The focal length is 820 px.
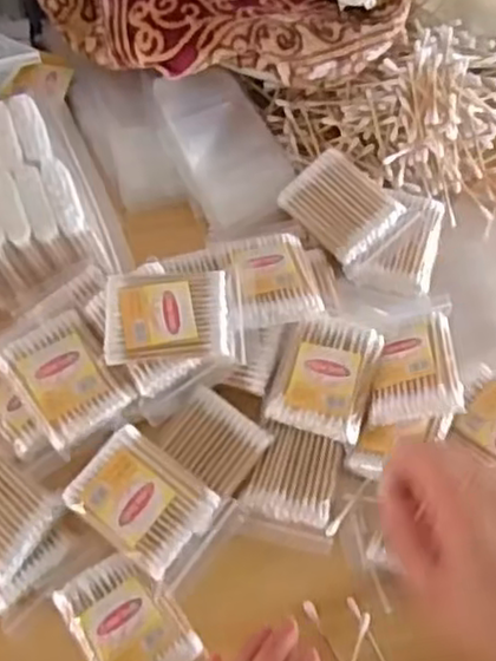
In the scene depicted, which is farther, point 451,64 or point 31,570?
point 451,64

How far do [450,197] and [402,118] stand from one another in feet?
0.224

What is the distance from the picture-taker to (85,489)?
483 mm

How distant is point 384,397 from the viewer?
51.0 cm

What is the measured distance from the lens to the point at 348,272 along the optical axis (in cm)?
56.7

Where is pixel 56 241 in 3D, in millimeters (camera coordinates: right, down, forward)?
(-123, -57, 525)

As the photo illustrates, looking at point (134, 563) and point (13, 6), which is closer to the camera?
point (134, 563)

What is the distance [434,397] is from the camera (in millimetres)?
500

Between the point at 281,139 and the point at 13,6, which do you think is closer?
the point at 281,139

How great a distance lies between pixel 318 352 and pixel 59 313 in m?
0.168

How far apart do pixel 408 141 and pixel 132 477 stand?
0.310m

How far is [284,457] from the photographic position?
0.512 metres

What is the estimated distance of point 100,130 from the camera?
2.009 ft

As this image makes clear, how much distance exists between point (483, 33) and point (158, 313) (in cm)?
35.8

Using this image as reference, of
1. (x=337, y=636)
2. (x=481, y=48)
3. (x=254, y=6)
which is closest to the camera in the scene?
(x=337, y=636)

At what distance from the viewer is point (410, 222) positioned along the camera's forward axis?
0.571m

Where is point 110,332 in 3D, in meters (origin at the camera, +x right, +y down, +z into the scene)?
(-0.083, 0.001, 0.497)

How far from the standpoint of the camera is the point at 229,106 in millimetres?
609

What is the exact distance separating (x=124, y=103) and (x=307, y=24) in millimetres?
152

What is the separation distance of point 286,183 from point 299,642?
308 mm

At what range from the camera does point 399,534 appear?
0.415 meters

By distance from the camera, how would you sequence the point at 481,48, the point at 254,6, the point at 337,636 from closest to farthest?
the point at 337,636, the point at 254,6, the point at 481,48

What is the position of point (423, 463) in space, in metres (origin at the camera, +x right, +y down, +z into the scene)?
(0.086, 0.065, 0.405)
